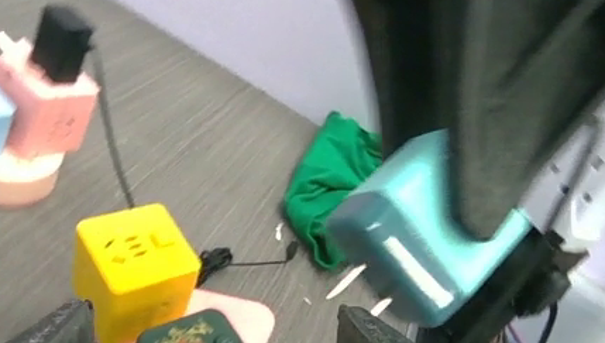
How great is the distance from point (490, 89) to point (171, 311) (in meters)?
0.260

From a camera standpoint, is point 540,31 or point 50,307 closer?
point 540,31

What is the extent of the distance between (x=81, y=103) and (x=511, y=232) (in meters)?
0.377

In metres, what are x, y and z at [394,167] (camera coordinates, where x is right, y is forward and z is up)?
(0.025, 0.176, 0.001)

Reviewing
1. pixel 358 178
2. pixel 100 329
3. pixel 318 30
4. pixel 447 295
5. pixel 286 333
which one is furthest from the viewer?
pixel 318 30

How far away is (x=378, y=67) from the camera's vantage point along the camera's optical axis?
20.4 cm

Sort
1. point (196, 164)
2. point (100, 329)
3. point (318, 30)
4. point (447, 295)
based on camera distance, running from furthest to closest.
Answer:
point (318, 30)
point (196, 164)
point (100, 329)
point (447, 295)

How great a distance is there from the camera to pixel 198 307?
1.331 ft

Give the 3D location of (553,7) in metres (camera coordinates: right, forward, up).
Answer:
(0.069, 0.186, 0.045)

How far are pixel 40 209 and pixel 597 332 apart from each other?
0.667m

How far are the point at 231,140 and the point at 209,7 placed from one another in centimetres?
24.7

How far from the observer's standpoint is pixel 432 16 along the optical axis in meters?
0.212

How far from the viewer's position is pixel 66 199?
491 mm

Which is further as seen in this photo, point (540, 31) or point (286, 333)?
point (286, 333)

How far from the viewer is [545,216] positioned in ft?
1.698

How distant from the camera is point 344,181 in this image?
0.703 m

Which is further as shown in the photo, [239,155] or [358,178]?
[358,178]

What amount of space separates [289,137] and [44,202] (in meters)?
0.376

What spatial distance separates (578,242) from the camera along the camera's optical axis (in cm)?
50.9

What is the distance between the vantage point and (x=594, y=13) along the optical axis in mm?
188

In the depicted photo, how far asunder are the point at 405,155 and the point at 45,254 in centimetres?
34.1

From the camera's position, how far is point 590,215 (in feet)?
1.641

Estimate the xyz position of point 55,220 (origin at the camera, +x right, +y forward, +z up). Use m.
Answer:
(-0.197, 0.466, -0.039)
